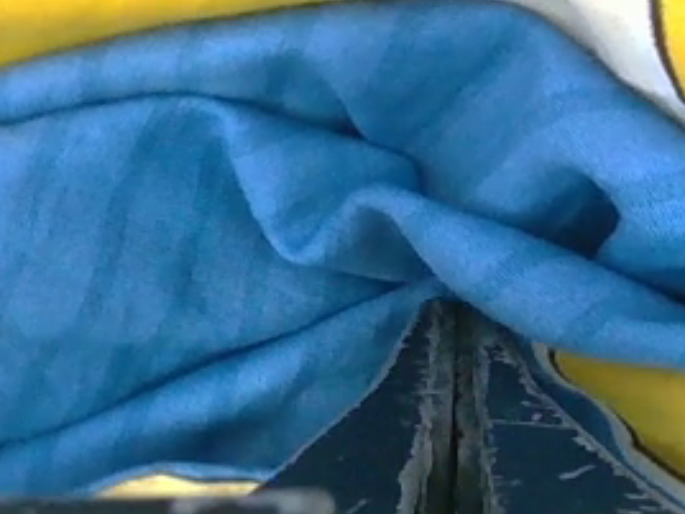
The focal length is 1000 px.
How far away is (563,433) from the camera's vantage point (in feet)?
0.31

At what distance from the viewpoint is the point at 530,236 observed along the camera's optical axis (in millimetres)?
116

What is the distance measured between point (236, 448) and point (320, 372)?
1.5 cm

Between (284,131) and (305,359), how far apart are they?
0.098ft

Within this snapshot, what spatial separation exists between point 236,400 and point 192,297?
0.57 inches

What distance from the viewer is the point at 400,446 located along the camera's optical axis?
0.308ft

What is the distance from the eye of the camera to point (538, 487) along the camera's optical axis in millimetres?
82

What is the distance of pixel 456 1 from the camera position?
11.7 centimetres

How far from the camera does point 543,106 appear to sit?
4.51 inches

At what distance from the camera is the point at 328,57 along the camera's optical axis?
12.0 centimetres

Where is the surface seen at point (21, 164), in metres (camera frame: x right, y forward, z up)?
(-0.038, 0.125, 0.011)

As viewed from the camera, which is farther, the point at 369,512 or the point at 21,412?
the point at 21,412

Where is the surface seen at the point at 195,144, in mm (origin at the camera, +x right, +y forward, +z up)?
(-18, 127, 14)

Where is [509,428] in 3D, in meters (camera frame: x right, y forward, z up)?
(0.016, 0.097, -0.017)

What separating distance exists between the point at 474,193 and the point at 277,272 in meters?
0.03

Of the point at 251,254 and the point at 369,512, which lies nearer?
the point at 369,512

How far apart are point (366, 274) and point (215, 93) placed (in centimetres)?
3.0

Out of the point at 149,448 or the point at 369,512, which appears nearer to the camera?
the point at 369,512

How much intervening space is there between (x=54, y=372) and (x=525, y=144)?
67mm

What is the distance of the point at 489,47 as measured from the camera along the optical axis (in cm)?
11.7

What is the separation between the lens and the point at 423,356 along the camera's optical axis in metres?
0.12
